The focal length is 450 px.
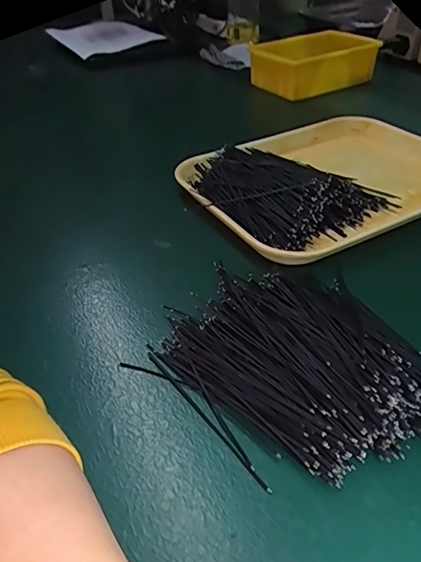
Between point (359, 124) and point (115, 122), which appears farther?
point (115, 122)

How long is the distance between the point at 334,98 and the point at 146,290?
1.892 feet

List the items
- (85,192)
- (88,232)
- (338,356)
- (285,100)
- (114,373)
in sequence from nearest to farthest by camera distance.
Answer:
(338,356), (114,373), (285,100), (85,192), (88,232)

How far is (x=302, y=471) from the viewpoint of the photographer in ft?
0.831

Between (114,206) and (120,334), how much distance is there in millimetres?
1031

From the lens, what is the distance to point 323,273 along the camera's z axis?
0.390 metres

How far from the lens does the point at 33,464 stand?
192 millimetres

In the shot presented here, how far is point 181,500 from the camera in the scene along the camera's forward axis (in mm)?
246

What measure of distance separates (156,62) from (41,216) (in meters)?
0.454

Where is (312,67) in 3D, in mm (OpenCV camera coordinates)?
(158, -330, 697)

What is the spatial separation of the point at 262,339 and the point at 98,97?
81.6 cm

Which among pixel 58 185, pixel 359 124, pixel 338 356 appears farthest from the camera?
pixel 58 185

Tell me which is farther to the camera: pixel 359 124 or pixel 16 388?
pixel 359 124

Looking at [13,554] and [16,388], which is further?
[16,388]

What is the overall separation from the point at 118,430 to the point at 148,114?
105.3 cm

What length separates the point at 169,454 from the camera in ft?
0.876

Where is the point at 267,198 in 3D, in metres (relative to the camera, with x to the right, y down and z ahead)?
(0.056, -0.080, 0.438)

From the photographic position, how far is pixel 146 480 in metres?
0.255

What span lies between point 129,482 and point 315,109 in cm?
70.7

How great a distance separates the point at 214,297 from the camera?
0.357m

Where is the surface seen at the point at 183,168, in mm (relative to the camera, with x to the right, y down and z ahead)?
(-30, -125, 500)

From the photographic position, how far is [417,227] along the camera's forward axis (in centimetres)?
42.7

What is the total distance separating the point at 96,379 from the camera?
0.315m
